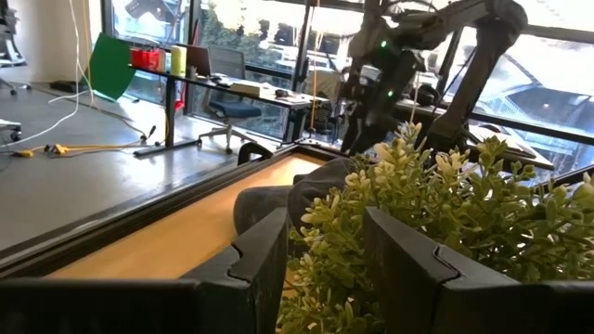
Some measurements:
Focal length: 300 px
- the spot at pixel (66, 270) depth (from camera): 0.302 m
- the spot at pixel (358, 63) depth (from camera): 0.507 m
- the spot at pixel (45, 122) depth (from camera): 3.438 m
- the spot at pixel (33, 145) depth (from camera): 2.824 m
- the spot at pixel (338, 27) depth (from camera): 3.343 m
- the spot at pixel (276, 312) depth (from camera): 0.082 m
